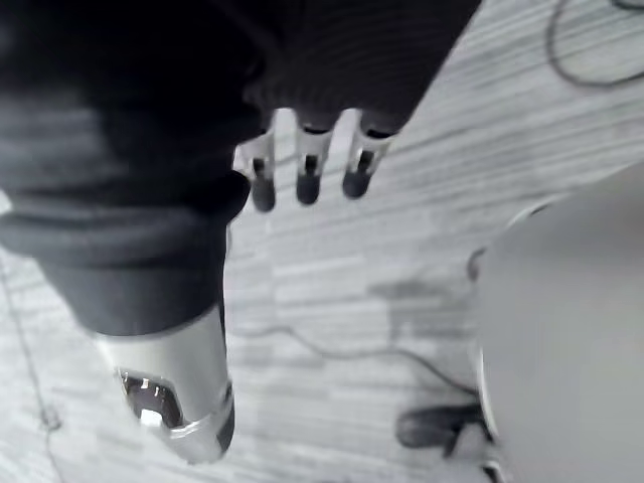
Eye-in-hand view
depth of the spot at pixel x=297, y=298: 760 mm
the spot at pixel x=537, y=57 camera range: 499 mm
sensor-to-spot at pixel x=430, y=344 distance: 604 mm
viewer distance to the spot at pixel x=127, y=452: 1126 mm
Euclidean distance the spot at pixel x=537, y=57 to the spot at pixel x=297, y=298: 657 mm
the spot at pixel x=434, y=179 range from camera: 586 mm
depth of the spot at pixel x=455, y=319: 579 mm
